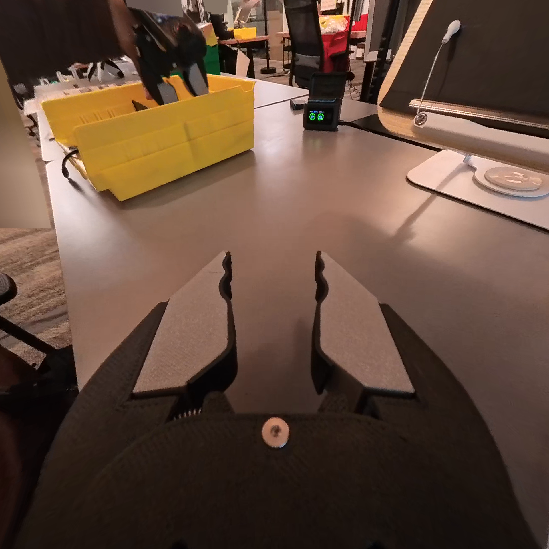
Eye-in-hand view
Based on this photo, what's the distance between point (464, 306) and point (378, 326)? (in inches) Round it.
roughly 7 inches
Based on this photo, what's the distance between point (252, 206) and point (119, 133)? (in inches) Round it.
roughly 8 inches
Based on this photo, what's the distance between point (8, 260) and point (321, 37)? (in inches) Round it.
roughly 115 inches
Depth reading at point (119, 133)? (in inches) Round it.
roughly 12 inches
which one closer to camera, point (321, 37) or point (252, 206)?
point (252, 206)
Say which is nearer to the lens: point (378, 326) or point (464, 306).
point (378, 326)
is point (384, 228) further away than 8 inches from cam
yes
Tell me how far into the scene point (8, 260) sits, measured from the camera. (in inches) Round it.
roughly 56 inches
